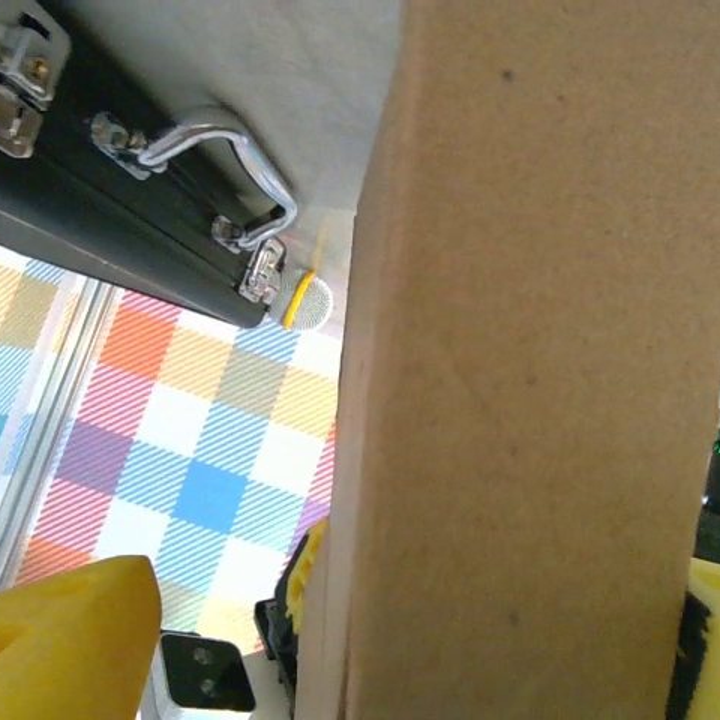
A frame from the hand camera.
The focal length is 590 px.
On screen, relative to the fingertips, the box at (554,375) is higher.
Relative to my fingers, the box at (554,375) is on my right.
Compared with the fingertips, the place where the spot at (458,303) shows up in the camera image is higher.
